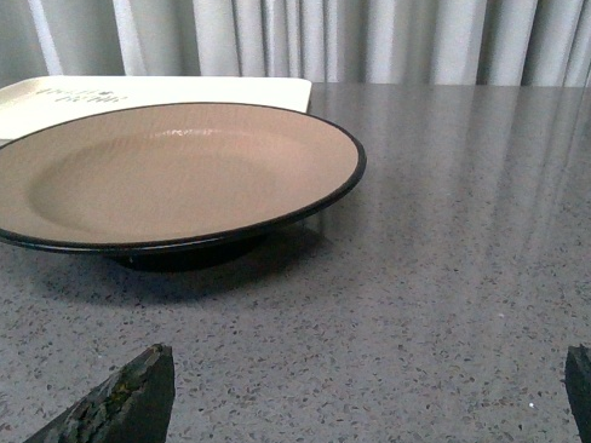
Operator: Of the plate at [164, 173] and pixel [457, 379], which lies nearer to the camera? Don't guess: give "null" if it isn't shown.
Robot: Pixel [457, 379].
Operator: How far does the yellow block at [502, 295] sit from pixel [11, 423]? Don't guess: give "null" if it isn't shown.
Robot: null
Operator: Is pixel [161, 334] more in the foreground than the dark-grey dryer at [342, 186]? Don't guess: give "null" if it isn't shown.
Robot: null
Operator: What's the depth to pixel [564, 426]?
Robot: 6.5 in.
